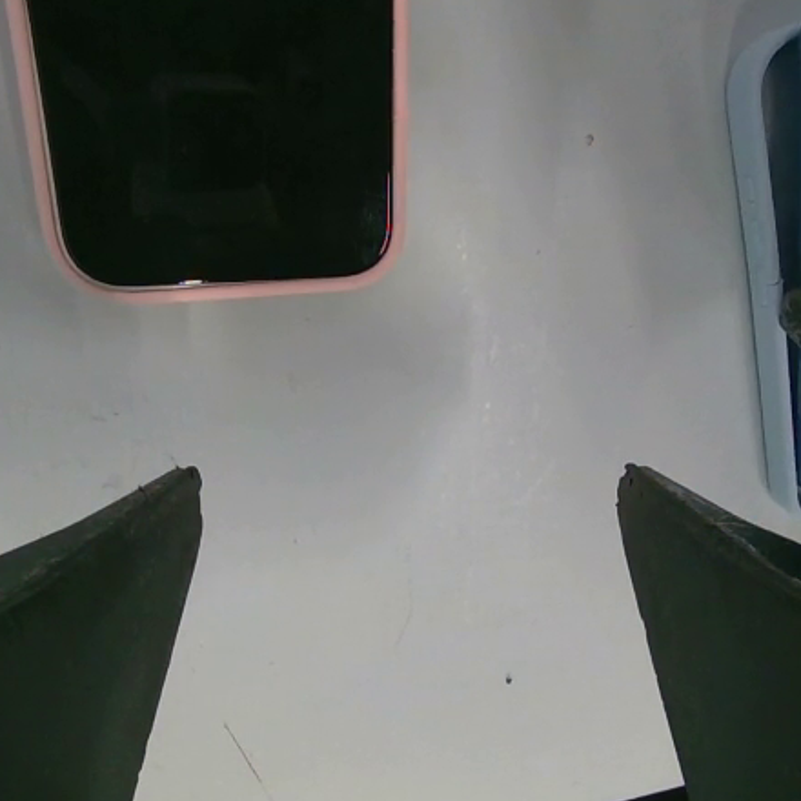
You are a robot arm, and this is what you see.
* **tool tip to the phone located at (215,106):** 8.7 centimeters
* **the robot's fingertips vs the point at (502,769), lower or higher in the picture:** Higher
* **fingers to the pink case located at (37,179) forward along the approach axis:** 4.2 centimeters
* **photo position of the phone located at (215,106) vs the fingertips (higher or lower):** Higher
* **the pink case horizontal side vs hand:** Left
